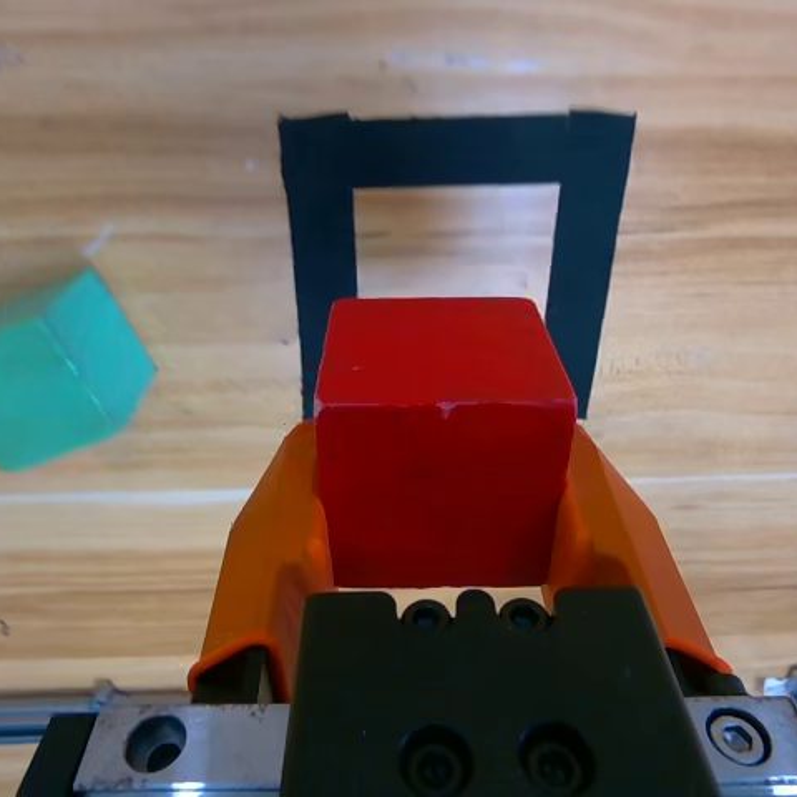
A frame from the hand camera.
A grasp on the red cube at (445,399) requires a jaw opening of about four centimetres.
